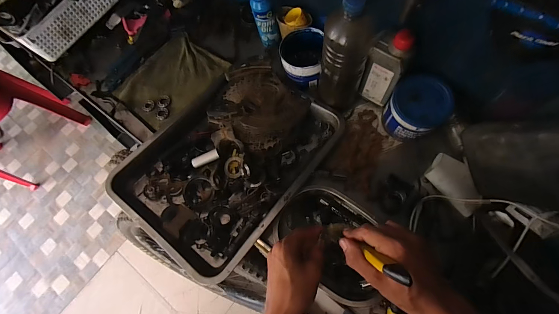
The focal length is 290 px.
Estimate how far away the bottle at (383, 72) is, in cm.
54.5
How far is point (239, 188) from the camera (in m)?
0.51
